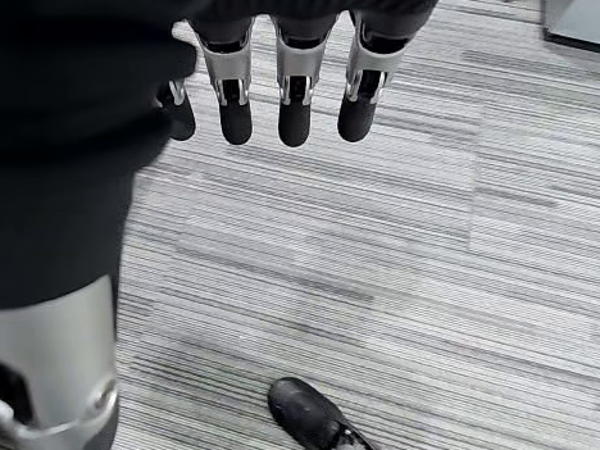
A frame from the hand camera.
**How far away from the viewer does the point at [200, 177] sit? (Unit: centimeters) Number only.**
68.4

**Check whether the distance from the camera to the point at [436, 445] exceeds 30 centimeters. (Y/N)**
Y

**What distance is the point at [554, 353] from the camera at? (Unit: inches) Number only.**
24.0

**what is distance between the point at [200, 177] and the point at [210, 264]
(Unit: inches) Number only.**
6.2

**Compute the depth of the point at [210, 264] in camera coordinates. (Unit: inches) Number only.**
24.7

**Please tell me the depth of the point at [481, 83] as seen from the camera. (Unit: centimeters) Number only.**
78.0

